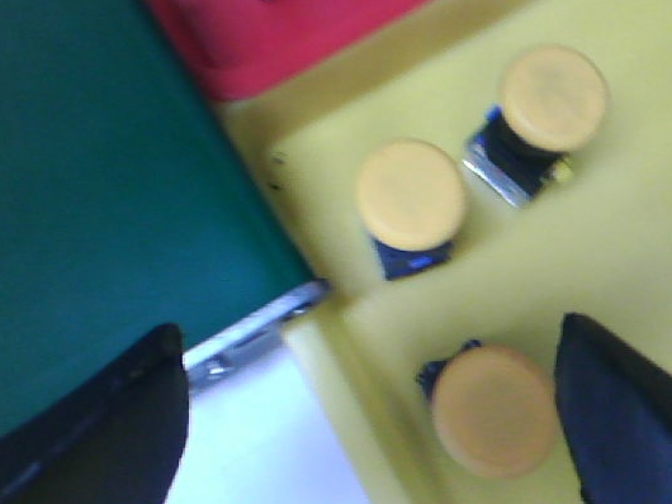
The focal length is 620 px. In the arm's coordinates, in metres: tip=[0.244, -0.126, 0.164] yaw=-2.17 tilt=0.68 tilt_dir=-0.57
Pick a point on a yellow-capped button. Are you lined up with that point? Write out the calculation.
Yellow-capped button: pixel (412, 201)
Spot straight below the gripper: (392, 386)
Gap right in the image ≈ 0.009 m
Gap up in the image ≈ 0.056 m
Image right, in the arm's axes = (cos(yaw), sin(yaw)) = (cos(-2.17), sin(-2.17)) = (-0.564, -0.826)
Image up, in the arm's axes = (-sin(yaw), cos(yaw)) = (0.826, -0.564)
Move = gap right × image right + gap up × image up = 0.009 × (-0.564, -0.826) + 0.056 × (0.826, -0.564) = (0.041, -0.039) m
Target = tip + move = (0.244, -0.126) + (0.041, -0.039) = (0.285, -0.165) m
Length of the move = √(0.041² + (-0.039)²) = 0.057 m
Lined up (within 0.02 m)? 0.057 ≥ 0.02, so no
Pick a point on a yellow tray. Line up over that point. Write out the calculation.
Yellow tray: pixel (654, 243)
Spot straight below the gripper: (392, 386)
Gap right in the image ≈ 0.118 m
Gap up in the image ≈ 0.059 m
Image right, in the arm's axes = (cos(yaw), sin(yaw)) = (cos(-2.17), sin(-2.17)) = (-0.564, -0.826)
Image up, in the arm's axes = (-sin(yaw), cos(yaw)) = (0.826, -0.564)
Move = gap right × image right + gap up × image up = 0.118 × (-0.564, -0.826) + 0.059 × (0.826, -0.564) = (-0.018, -0.131) m
Target = tip + move = (0.244, -0.126) + (-0.018, -0.131) = (0.226, -0.257) m
Length of the move = √((-0.018)² + (-0.131)²) = 0.132 m
Already lined up (within 0.02 m)? 0.132 ≥ 0.02, so no
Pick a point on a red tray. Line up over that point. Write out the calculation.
Red tray: pixel (242, 43)
Spot straight below the gripper: (392, 386)
Gap right in the image ≈ -0.067 m
Gap up in the image ≈ 0.159 m
Image right, in the arm's axes = (cos(yaw), sin(yaw)) = (cos(-2.17), sin(-2.17)) = (-0.564, -0.826)
Image up, in the arm's axes = (-sin(yaw), cos(yaw)) = (0.826, -0.564)
Move = gap right × image right + gap up × image up = -0.067 × (-0.564, -0.826) + 0.159 × (0.826, -0.564) = (0.169, -0.034) m
Target = tip + move = (0.244, -0.126) + (0.169, -0.034) = (0.413, -0.160) m
Length of the move = √(0.169² + (-0.034)²) = 0.172 m
Already lined up (within 0.02 m)? 0.172 ≥ 0.02, so no
